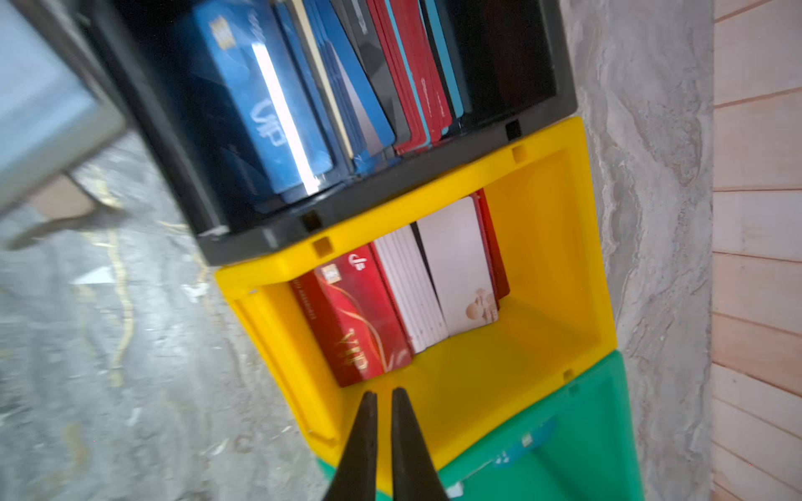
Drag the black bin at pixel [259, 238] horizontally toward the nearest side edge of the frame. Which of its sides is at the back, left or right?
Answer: right
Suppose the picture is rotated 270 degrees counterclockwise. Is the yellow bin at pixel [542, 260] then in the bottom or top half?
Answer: bottom
